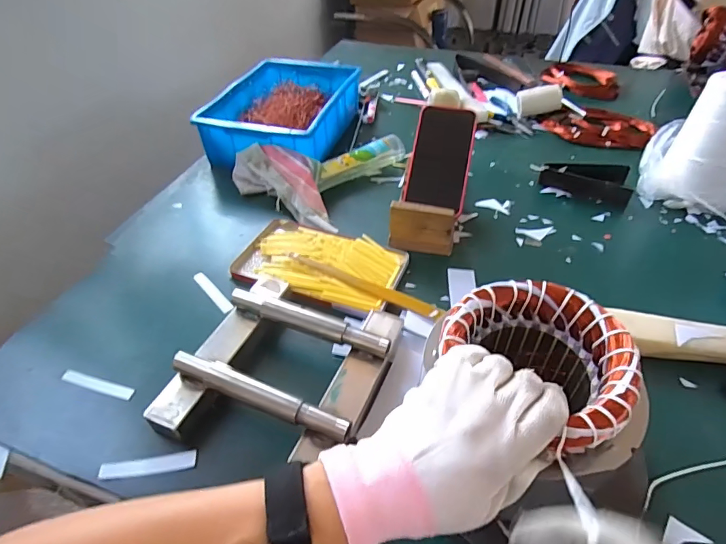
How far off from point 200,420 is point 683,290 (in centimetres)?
61.3

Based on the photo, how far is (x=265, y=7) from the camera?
58.70 inches

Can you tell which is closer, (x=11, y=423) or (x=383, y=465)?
(x=383, y=465)

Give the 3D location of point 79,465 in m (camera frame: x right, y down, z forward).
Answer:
(-0.245, 0.167, 0.391)

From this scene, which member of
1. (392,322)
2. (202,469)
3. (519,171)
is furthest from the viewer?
(519,171)

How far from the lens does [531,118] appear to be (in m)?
0.852

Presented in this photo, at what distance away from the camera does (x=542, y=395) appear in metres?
0.264

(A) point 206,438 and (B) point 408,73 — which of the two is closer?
(A) point 206,438

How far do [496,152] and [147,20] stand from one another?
3.245ft

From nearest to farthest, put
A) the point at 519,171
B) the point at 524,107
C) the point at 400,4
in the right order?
1. the point at 519,171
2. the point at 524,107
3. the point at 400,4

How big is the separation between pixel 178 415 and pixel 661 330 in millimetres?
471

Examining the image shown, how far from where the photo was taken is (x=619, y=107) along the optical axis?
1.216 m

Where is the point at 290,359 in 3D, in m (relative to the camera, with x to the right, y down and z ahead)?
(-0.082, 0.099, 0.515)

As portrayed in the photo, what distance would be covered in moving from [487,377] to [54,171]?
1105mm

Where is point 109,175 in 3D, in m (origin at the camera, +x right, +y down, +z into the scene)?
(-0.620, -0.235, 1.108)

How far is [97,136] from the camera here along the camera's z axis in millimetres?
1082

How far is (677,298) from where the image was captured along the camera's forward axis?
60.4 cm

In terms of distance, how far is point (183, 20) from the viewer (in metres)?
1.269

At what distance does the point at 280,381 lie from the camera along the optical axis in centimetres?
50.6

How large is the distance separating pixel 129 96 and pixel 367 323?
1040 mm

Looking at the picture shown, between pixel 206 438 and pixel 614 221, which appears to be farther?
pixel 614 221

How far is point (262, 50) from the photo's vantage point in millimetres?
1524

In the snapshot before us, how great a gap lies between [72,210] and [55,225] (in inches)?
2.13
